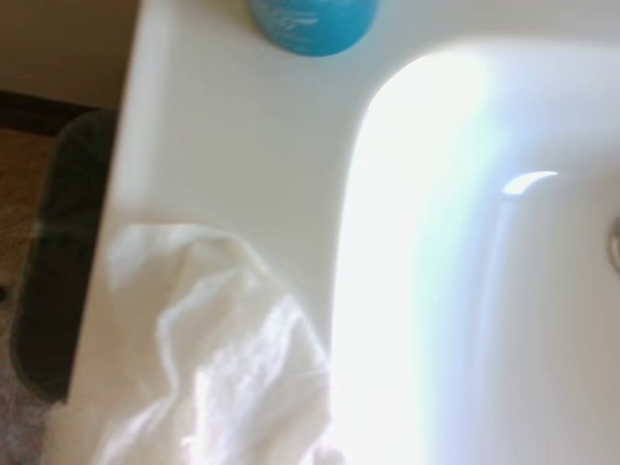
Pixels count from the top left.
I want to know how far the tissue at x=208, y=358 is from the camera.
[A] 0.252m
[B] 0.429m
[A] 0.252m
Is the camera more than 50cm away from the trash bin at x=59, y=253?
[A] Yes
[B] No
[A] Yes
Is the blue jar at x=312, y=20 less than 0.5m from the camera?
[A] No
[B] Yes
[B] Yes
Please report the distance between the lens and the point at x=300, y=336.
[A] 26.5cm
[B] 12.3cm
[A] 26.5cm
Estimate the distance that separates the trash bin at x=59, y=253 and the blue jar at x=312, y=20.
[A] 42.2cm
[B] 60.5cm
[B] 60.5cm
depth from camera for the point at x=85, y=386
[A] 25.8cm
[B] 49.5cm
[A] 25.8cm
